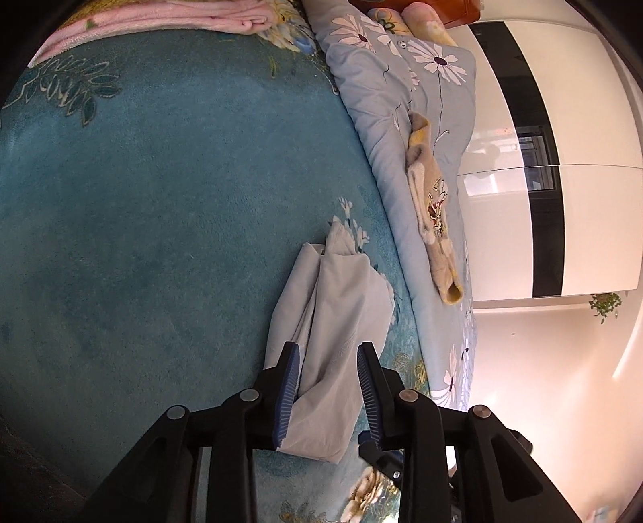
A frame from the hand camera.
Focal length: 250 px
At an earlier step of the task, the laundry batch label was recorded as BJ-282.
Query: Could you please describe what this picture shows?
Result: The picture shows a black two-jaw gripper near a crumpled grey cloth on a bed with a teal floral cover, with a pale blue floral quilt, a pair of socks and glossy white cabinets also in view.
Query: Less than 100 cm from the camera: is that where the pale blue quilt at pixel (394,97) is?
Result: Yes
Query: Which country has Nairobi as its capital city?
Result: Kenya
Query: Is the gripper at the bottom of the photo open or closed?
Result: It is open.
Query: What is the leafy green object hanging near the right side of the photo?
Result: It appears to be a small hanging plant.
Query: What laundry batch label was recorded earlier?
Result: BJ-282
